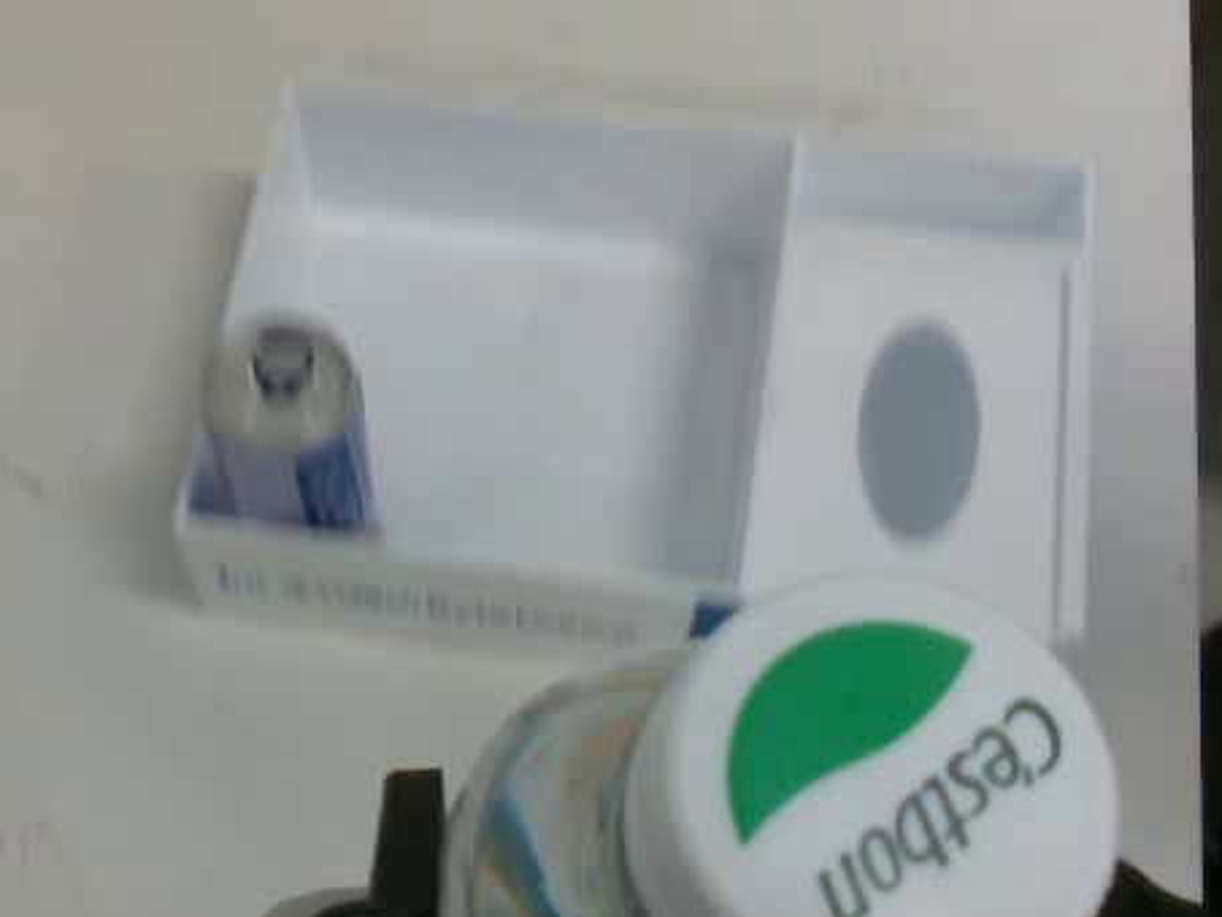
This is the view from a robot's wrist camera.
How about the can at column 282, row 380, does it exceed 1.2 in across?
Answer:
yes
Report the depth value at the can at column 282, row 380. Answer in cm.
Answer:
50.0 cm
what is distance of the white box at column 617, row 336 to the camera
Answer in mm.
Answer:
651 mm
